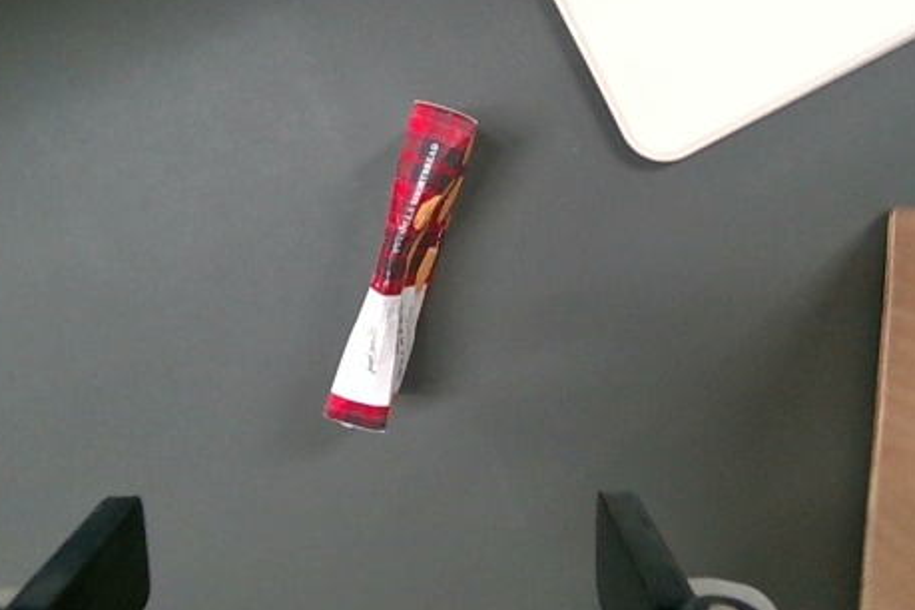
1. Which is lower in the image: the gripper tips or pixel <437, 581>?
Pixel <437, 581> is lower in the image.
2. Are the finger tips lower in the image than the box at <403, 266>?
Yes.
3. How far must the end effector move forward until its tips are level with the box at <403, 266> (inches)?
12.8 in more.
